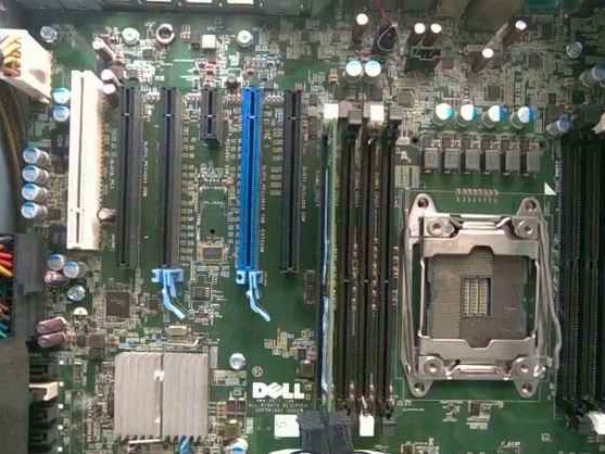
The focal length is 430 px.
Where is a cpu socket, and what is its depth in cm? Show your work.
Position in the image: (478, 292)
Endpoints: (479, 380), (480, 214)
Apparent size = sqrt((480 - 479)^2 + (380 - 214)^2) = 166 px
Physical size ≈ 8.5 cm
Depth = focal length * physical size / apparent size = 430 * 8.5 / 166 = 22.0 cm
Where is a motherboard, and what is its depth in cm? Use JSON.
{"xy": [342, 209], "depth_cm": 21.8}
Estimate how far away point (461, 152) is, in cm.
22.1
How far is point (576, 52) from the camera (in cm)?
22.1
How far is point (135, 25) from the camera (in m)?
0.220
